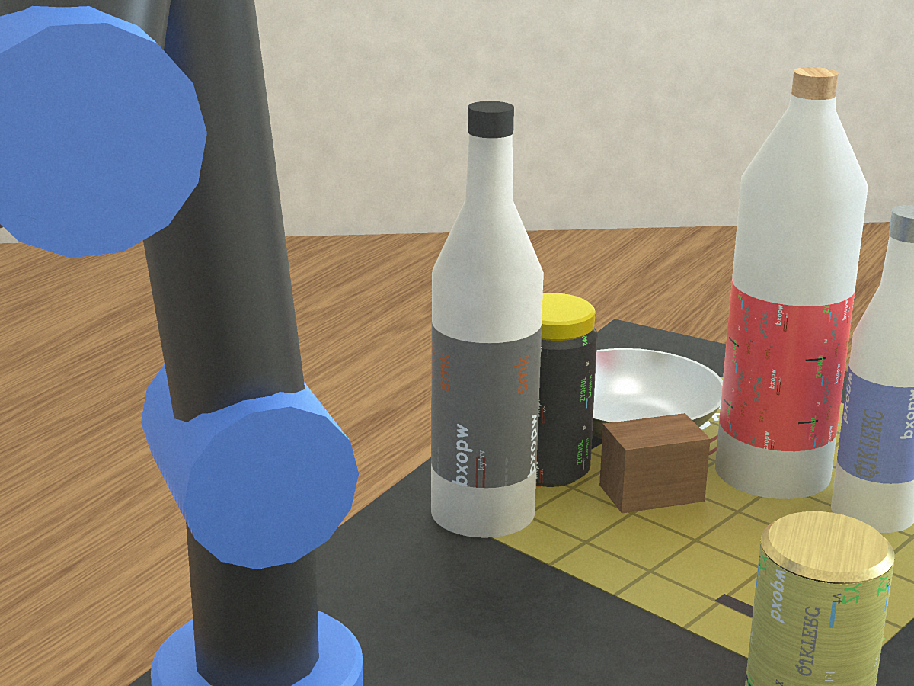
- depth reading for the block at pixel (654, 463) (cm): 106.9
- depth at the point at (560, 251) (cm): 384.0
- nearer the camera, the bottle at pixel (791, 299) or the point at (413, 35): bottle at pixel (791, 299)
- more remote of the point at (573, 368) and the point at (719, 341): point at (719, 341)
